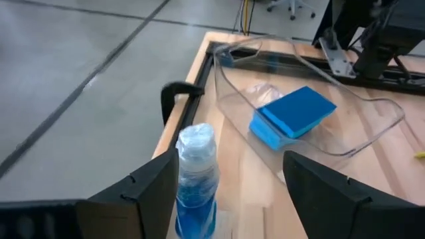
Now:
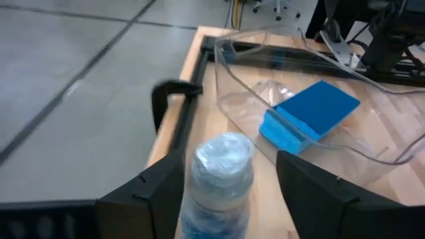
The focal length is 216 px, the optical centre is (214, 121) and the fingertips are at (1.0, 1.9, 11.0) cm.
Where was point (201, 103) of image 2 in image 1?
[203, 102]
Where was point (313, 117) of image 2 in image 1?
[292, 118]
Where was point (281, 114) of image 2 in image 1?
[264, 114]
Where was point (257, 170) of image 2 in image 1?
[243, 160]
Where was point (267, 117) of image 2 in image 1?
[255, 117]
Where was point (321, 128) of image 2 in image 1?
[296, 127]
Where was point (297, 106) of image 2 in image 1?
[280, 108]
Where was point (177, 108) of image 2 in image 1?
[182, 106]
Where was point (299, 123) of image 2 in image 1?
[279, 122]
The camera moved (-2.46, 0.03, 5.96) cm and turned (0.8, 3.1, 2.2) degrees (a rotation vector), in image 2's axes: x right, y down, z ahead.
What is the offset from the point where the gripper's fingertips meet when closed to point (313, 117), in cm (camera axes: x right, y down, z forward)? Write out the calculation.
In image 1: (292, 118)
Lens distortion: small
With the camera's turn undone = (292, 118) rotated by (-0.8, -3.1, -2.2) degrees = (279, 118)
Parallax in x = 279 - 313 = -34 px
Pixels from centre = 279 - 214 = 65 px
Depth = (focal length · move right - pixels from centre · move ahead) / parallax = (216 · (-2.46) - 65 · 5.96) / (-34) = (-531.36 - 387.4) / (-34) = -918.76 / (-34) = 27.0 cm
Right of the camera = (x - centre x) · depth / focal length = (313 - 214) · 27.0 / 216 = 12.4 cm
Down from the camera = (y - centre y) · depth / focal length = (117 - 121) · 27.0 / 216 = -0.5 cm
Offset = (right, down, depth) - fingertips = (12.4, -0.5, 27.0) - (1.0, 1.9, 11.0) = (11.4, -2.4, 16.0) cm
Between the fingers? no
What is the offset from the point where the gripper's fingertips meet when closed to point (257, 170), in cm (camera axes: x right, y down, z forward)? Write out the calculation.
In image 1: (243, 160)
Lens distortion: small
With the camera's turn undone = (243, 160) rotated by (-0.8, -3.1, -2.2) degrees = (233, 162)
Parallax in x = 233 - 257 = -24 px
Pixels from centre = 233 - 214 = 19 px
Depth = (focal length · move right - pixels from centre · move ahead) / parallax = (216 · (-2.46) - 19 · 5.96) / (-24) = (-531.36 - 113.24) / (-24) = -644.6 / (-24) = 26.9 cm
Right of the camera = (x - centre x) · depth / focal length = (257 - 214) · 26.9 / 216 = 5.4 cm
Down from the camera = (y - centre y) · depth / focal length = (170 - 121) · 26.9 / 216 = 6.1 cm
Offset = (right, down, depth) - fingertips = (5.4, 6.1, 26.9) - (1.0, 1.9, 11.0) = (4.4, 4.2, 15.9) cm
Between the fingers? no
